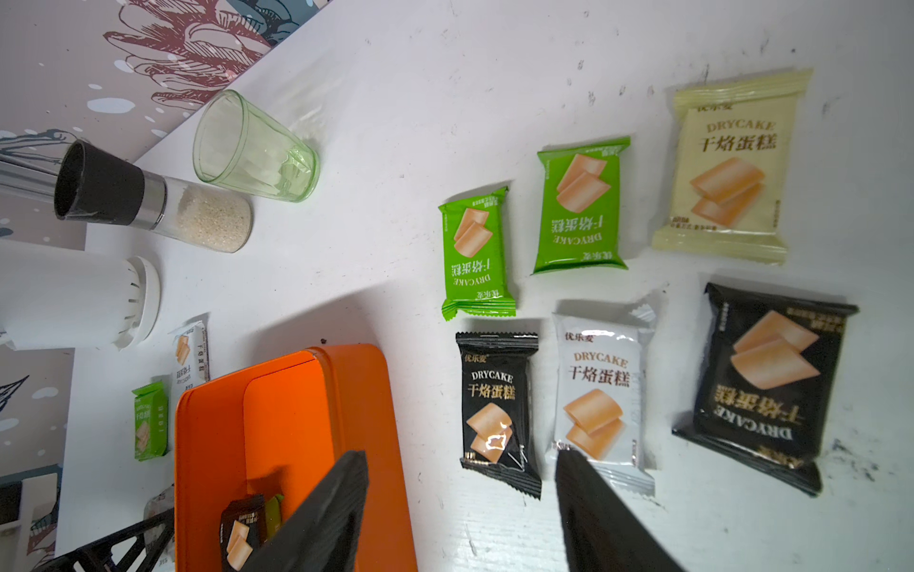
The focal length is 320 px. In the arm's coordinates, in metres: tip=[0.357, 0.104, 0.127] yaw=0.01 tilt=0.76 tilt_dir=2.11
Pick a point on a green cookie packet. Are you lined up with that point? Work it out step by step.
Green cookie packet: at (579, 227)
Going straight down, the gripper lands at: (541, 403)
Gap right in the picture ≈ 0.029 m
Gap up in the picture ≈ 0.097 m
Picture right, in the arm's axes = (cos(yaw), sin(yaw)) = (cos(0.01), sin(0.01)) = (1.000, 0.010)
Picture up, in the arm's axes = (-sin(yaw), cos(yaw)) = (-0.010, 1.000)
Move = gap right · picture right + gap up · picture up = 0.029 · (1.000, 0.010) + 0.097 · (-0.010, 1.000) = (0.028, 0.097) m
Target = tip + move = (0.357, 0.104) + (0.028, 0.097) = (0.385, 0.201) m
Distance to move = √(0.028² + 0.097²) = 0.101 m
Lined up (within 0.02 m)? 0.101 ≥ 0.02, so no
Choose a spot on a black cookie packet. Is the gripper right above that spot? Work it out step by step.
Black cookie packet: at (772, 350)
Going straight down, the gripper lands at: (541, 403)
Gap right in the picture ≈ 0.108 m
Gap up in the picture ≈ 0.031 m
Picture right, in the arm's axes = (cos(yaw), sin(yaw)) = (cos(0.01), sin(0.01)) = (1.000, 0.010)
Picture up, in the arm's axes = (-sin(yaw), cos(yaw)) = (-0.010, 1.000)
Move = gap right · picture right + gap up · picture up = 0.108 · (1.000, 0.010) + 0.031 · (-0.010, 1.000) = (0.108, 0.032) m
Target = tip + move = (0.357, 0.104) + (0.108, 0.032) = (0.465, 0.136) m
Distance to move = √(0.108² + 0.032²) = 0.113 m
Lined up (within 0.02 m)? 0.113 ≥ 0.02, so no
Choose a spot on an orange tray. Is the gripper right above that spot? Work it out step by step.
Orange tray: at (268, 425)
Going straight down, the gripper lands at: (541, 403)
Gap right in the picture ≈ -0.257 m
Gap up in the picture ≈ -0.038 m
Picture right, in the arm's axes = (cos(yaw), sin(yaw)) = (cos(0.01), sin(0.01)) = (1.000, 0.010)
Picture up, in the arm's axes = (-sin(yaw), cos(yaw)) = (-0.010, 1.000)
Move = gap right · picture right + gap up · picture up = -0.257 · (1.000, 0.010) + (-0.038) · (-0.010, 1.000) = (-0.257, -0.041) m
Target = tip + move = (0.357, 0.104) + (-0.257, -0.041) = (0.100, 0.063) m
Distance to move = √((-0.257)² + (-0.041)²) = 0.260 m
Lined up (within 0.02 m)? 0.260 ≥ 0.02, so no
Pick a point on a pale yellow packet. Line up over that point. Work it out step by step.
Pale yellow packet: at (734, 117)
Going straight down, the gripper lands at: (541, 403)
Gap right in the picture ≈ 0.106 m
Gap up in the picture ≈ 0.139 m
Picture right, in the arm's axes = (cos(yaw), sin(yaw)) = (cos(0.01), sin(0.01)) = (1.000, 0.010)
Picture up, in the arm's axes = (-sin(yaw), cos(yaw)) = (-0.010, 1.000)
Move = gap right · picture right + gap up · picture up = 0.106 · (1.000, 0.010) + 0.139 · (-0.010, 1.000) = (0.105, 0.140) m
Target = tip + move = (0.357, 0.104) + (0.105, 0.140) = (0.462, 0.244) m
Distance to move = √(0.105² + 0.140²) = 0.175 m
Lined up before the move (within 0.02 m)? 0.175 ≥ 0.02, so no
